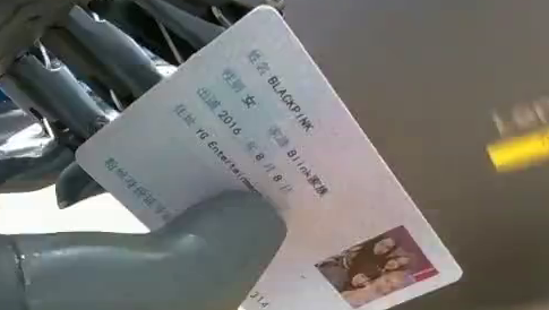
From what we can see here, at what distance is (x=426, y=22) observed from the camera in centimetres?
24.0

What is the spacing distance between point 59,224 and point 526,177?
0.49 meters

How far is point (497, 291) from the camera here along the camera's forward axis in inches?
11.86

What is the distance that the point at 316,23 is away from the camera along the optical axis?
0.827 ft

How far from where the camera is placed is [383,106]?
264 millimetres

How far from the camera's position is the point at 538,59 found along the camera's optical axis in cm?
23.6

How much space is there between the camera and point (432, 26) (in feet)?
0.79

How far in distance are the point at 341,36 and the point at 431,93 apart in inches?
2.19

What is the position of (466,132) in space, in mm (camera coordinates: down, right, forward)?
(-11, 102, 261)

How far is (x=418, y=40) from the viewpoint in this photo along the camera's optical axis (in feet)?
0.80

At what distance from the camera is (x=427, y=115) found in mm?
262

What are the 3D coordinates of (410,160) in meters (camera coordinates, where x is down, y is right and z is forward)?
(0.003, 0.076, 0.276)

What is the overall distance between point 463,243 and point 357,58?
0.427 feet

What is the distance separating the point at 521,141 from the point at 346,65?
9.9 centimetres

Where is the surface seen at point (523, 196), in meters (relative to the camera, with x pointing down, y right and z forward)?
(0.023, 0.137, 0.269)

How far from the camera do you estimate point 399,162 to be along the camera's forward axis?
10.92 inches
